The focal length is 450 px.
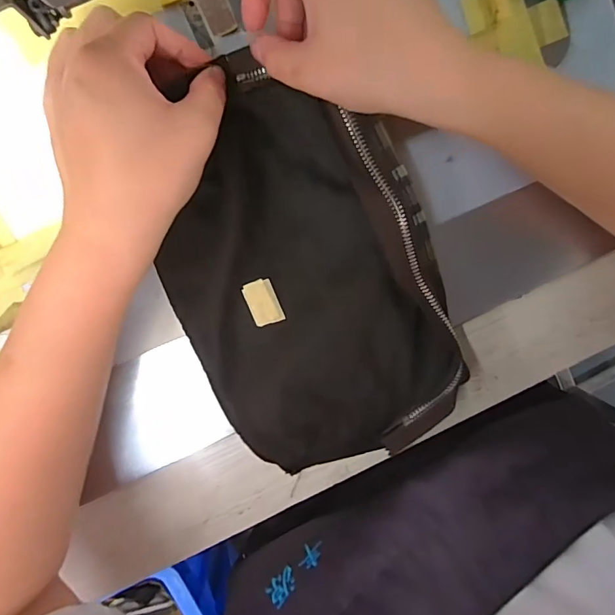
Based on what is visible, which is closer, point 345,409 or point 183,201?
point 183,201

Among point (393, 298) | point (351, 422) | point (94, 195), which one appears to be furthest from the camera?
point (351, 422)

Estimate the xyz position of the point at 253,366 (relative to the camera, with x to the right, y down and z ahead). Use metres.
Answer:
(-0.033, 0.036, 0.281)

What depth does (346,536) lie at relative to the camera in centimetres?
25.0

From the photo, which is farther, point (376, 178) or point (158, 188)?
point (376, 178)

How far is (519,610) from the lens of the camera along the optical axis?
0.219 metres

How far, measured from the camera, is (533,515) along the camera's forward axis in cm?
23.0

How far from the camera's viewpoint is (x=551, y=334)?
0.317 meters

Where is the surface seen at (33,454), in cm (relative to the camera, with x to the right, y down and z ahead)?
(-12.6, 6.7, 21.7)

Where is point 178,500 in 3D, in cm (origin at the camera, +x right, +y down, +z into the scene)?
(-8.7, 13.0, 31.5)

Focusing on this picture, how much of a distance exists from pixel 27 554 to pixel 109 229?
0.159 meters

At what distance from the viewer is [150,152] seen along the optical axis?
210 millimetres

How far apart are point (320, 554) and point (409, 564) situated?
0.051m

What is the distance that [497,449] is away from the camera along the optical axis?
0.858 ft

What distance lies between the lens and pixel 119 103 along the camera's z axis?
20.3 centimetres

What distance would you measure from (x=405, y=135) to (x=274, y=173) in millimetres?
85

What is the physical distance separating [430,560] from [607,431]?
0.125m

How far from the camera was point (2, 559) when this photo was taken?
219 mm

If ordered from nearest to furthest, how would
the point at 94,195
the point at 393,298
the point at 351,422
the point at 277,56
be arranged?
the point at 94,195 → the point at 277,56 → the point at 393,298 → the point at 351,422

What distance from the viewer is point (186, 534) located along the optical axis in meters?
0.321

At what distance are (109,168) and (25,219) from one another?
104mm

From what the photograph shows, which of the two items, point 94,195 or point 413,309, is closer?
point 94,195

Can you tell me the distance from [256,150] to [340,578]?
0.239 metres
